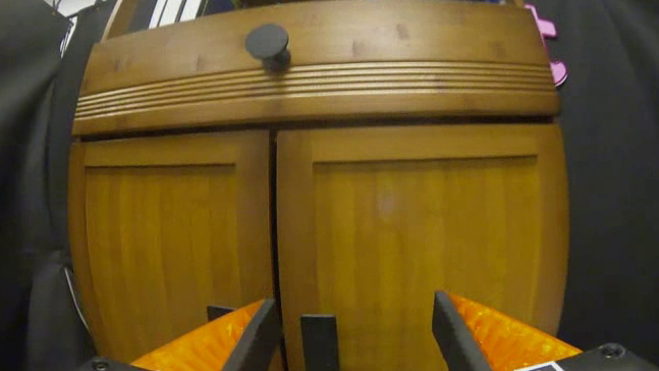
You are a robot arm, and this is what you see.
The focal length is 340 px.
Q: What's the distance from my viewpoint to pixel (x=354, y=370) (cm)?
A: about 28 centimetres
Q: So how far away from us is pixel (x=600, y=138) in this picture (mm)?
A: about 596 millimetres
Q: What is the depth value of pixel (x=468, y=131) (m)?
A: about 0.27 metres
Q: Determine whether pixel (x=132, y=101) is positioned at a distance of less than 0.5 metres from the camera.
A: yes
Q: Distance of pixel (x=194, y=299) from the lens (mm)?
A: about 315 millimetres
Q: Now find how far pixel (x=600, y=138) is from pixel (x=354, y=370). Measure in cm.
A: about 79 centimetres
